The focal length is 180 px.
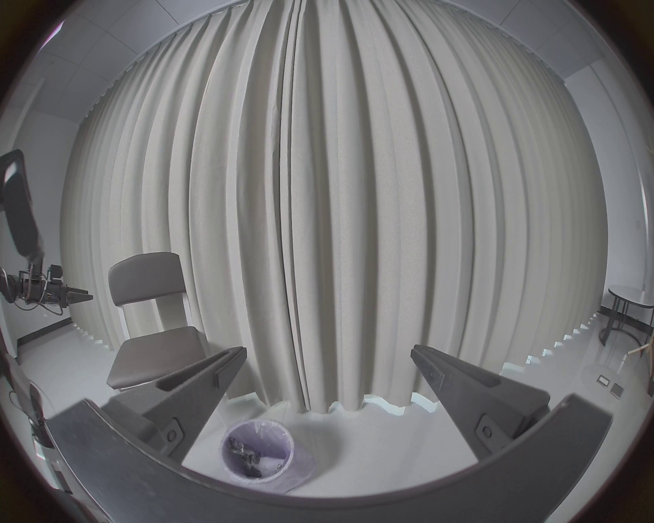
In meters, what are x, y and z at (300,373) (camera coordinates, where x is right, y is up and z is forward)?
(-0.109, -0.460, 0.647)

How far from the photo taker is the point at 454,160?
0.497 metres

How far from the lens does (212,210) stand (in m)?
0.634

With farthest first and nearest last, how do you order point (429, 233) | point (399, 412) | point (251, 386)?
point (251, 386) > point (399, 412) > point (429, 233)

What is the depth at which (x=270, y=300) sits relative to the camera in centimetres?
68.7

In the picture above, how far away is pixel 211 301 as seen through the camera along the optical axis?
66.1 centimetres

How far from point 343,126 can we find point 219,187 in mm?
544

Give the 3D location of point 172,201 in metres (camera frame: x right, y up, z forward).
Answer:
(-0.758, 0.297, 0.669)

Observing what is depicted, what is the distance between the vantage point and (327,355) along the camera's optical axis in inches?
25.67

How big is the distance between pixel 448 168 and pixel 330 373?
92.2 cm

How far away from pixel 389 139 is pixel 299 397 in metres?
1.111

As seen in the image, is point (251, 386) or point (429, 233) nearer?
point (429, 233)

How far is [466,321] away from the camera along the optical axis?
625 millimetres

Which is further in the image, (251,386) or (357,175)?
(251,386)

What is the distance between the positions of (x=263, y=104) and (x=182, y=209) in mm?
576

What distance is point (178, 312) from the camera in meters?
0.768

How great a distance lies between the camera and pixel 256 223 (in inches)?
23.95

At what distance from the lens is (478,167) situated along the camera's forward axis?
20.29 inches

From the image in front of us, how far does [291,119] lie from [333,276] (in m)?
0.586

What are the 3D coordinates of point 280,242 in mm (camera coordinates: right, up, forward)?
(-156, 63, 576)

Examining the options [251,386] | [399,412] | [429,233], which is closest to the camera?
[429,233]

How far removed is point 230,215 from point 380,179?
0.581 meters
